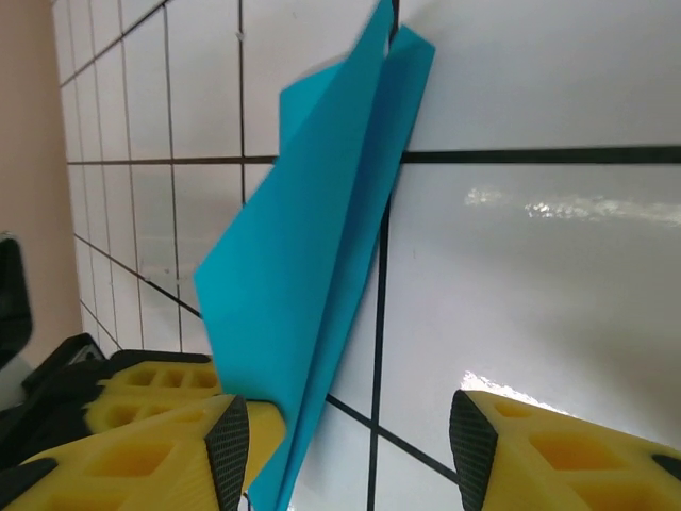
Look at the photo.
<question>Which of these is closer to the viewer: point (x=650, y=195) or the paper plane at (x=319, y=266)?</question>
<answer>Point (x=650, y=195)</answer>
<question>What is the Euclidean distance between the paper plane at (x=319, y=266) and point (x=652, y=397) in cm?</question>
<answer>9 cm</answer>
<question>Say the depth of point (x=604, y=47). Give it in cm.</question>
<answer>9 cm</answer>
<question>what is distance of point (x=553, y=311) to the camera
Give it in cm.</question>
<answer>11 cm</answer>
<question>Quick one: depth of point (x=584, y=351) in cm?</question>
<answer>10 cm</answer>
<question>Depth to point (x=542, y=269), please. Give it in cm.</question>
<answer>11 cm</answer>
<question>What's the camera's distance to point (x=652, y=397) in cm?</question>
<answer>9 cm</answer>
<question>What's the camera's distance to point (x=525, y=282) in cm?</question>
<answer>11 cm</answer>
